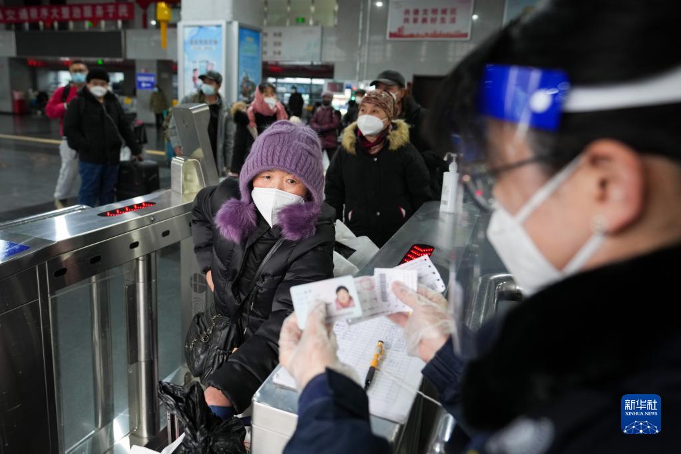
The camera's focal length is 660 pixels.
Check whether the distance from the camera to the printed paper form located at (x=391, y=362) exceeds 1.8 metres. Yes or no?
no
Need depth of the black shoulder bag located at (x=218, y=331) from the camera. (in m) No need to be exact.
approx. 1.9 metres
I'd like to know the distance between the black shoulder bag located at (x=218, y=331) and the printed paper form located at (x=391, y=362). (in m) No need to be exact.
approx. 0.7 metres
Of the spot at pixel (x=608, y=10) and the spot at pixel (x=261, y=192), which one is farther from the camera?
the spot at pixel (x=261, y=192)
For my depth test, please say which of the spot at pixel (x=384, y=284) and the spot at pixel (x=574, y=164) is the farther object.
the spot at pixel (x=384, y=284)
